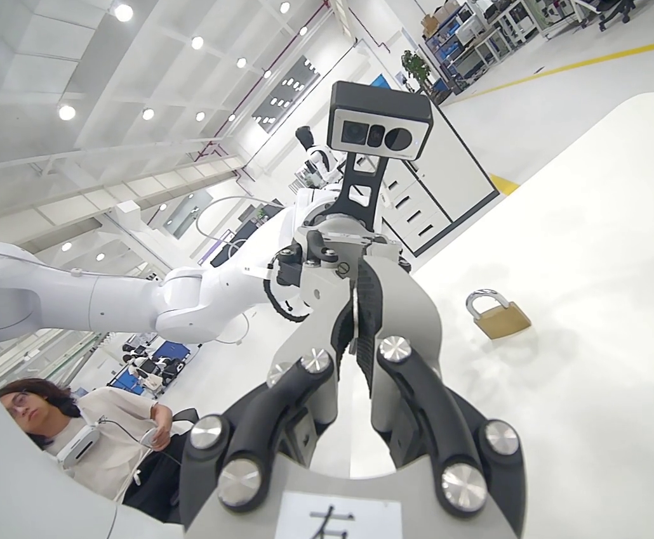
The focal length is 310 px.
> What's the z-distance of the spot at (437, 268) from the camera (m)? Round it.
about 0.52 metres
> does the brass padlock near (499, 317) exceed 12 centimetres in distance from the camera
yep
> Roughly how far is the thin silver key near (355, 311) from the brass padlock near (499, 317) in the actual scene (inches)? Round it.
about 10 inches
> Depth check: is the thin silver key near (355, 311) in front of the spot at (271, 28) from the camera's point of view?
yep
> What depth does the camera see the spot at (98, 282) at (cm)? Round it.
about 44 centimetres
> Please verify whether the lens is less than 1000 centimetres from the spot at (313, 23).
yep
